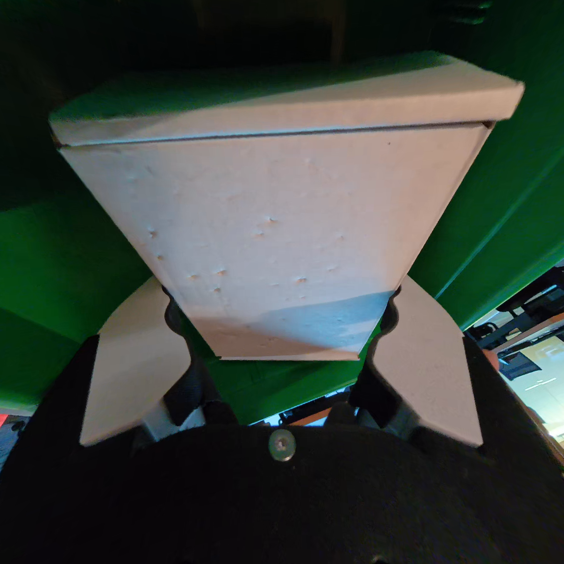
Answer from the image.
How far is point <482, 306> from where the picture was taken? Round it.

Approx. 5 inches

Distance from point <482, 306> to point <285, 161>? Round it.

Approx. 6 inches

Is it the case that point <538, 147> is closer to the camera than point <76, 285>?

Yes

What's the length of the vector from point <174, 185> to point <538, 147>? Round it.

Approx. 5 inches

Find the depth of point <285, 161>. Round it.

Approx. 2 inches

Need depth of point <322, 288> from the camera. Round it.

Approx. 4 inches

